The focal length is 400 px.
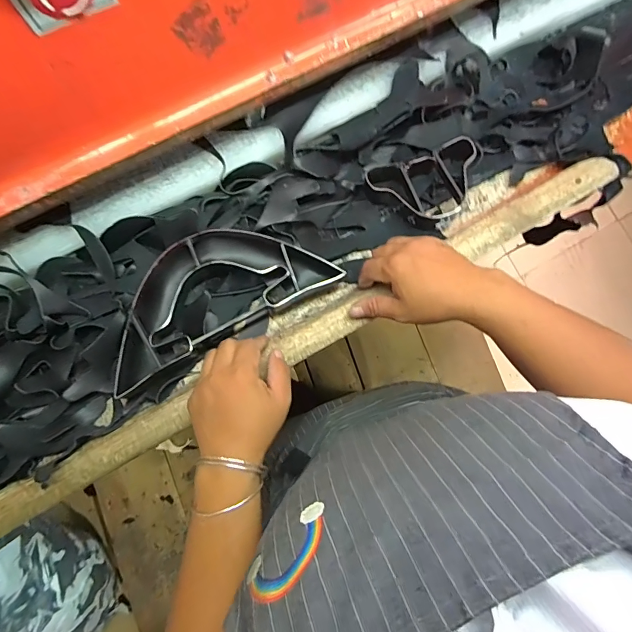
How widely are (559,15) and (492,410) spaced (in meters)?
0.584

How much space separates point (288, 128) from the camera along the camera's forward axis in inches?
18.71

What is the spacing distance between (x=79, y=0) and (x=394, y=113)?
13.13 inches

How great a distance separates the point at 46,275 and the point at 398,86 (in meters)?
0.456

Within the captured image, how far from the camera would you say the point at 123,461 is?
0.397m

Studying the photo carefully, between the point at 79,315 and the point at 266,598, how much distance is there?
0.361 m

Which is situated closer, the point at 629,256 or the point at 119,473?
the point at 119,473

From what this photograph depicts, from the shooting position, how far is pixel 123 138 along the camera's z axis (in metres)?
0.399

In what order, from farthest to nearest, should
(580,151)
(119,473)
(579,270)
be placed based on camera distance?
(579,270)
(119,473)
(580,151)

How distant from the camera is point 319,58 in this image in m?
0.432

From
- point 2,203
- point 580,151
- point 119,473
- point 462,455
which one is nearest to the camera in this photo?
point 462,455

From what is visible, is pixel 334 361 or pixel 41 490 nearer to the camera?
pixel 41 490

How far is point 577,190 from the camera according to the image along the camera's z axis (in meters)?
0.470

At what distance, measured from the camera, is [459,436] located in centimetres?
24.7

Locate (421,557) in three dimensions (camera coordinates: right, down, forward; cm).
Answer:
(5.0, 11.6, 19.3)

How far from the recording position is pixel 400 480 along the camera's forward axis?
23.4 cm

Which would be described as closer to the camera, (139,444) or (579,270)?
(139,444)

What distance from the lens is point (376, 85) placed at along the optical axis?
0.489 m

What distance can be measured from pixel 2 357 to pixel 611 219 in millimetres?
1959

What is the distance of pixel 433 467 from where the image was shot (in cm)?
23.2

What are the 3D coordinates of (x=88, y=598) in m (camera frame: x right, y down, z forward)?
(-0.600, 0.744, 1.063)

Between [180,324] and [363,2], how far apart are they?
0.396m

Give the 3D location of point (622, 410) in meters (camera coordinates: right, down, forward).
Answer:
(0.182, 0.056, 0.239)
